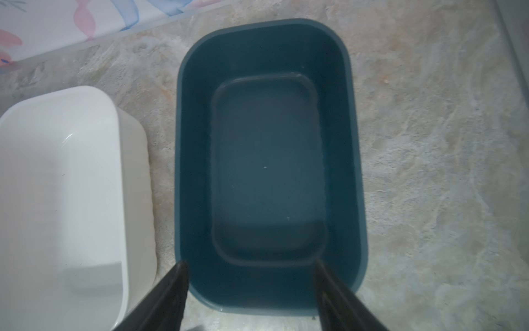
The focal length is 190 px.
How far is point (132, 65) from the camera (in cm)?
27.3
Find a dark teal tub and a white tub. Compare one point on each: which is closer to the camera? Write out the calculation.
Dark teal tub: at (269, 198), depth ~ 22.1 cm
White tub: at (78, 255), depth ~ 24.9 cm
Compare the depths: 22.1 < 24.9
Answer: dark teal tub
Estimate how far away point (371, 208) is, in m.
0.21
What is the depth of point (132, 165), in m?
0.21
